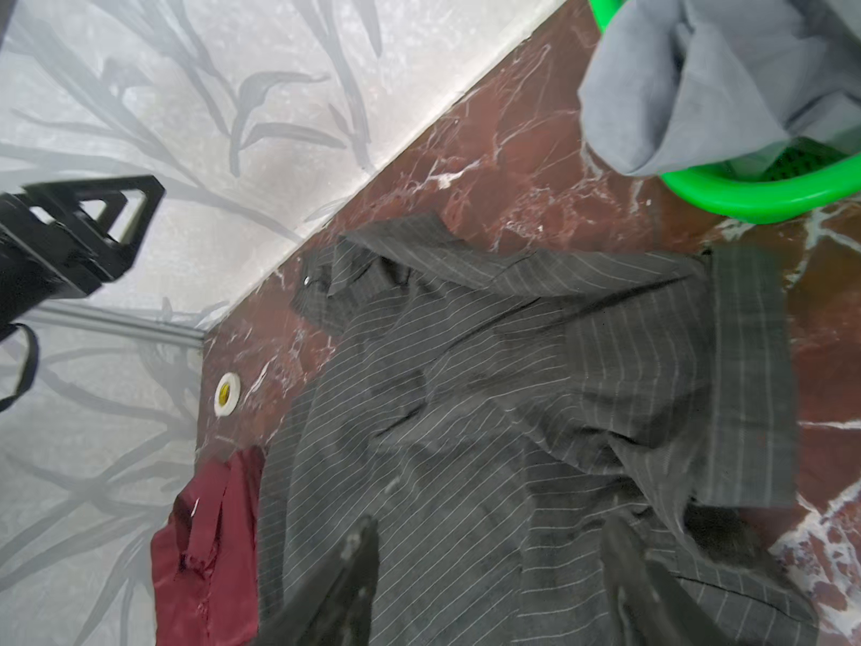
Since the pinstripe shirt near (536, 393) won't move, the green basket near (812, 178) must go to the left in the image to meet it.
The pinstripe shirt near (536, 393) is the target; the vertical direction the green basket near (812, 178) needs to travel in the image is down.
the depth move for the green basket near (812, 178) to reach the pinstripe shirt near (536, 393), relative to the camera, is farther
